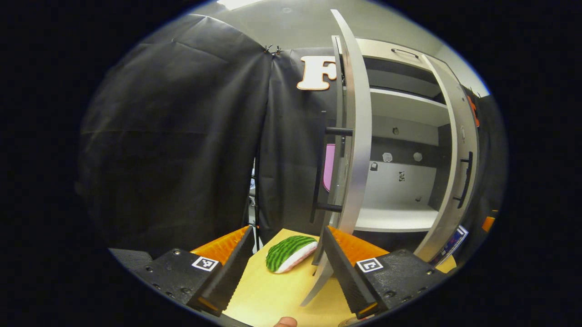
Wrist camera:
Is distance camera to the cabinet at (400, 118) smaller than 110 centimetres? Write 1 for yes and 0 for no.
1
i need the depth for the watermelon slice at (291, 253)
Answer in centimeters.
around 43 centimetres
Is the gap between the camera and the surface at (243, 141) smaller than 100 centimetres? Write 1 for yes and 0 for no.
1
Which object, the surface at (401, 115) or the surface at (289, 173), has more distance to the camera?
the surface at (289, 173)
Can you tell if the surface at (383, 127) is more than 30 centimetres away from the camera? Write 1 for yes and 0 for no.
1
Pick the nearer of the surface at (242, 199) and the surface at (254, 219).
the surface at (242, 199)
What distance is the surface at (302, 131) from the camera at (centimeters)?
around 70 centimetres
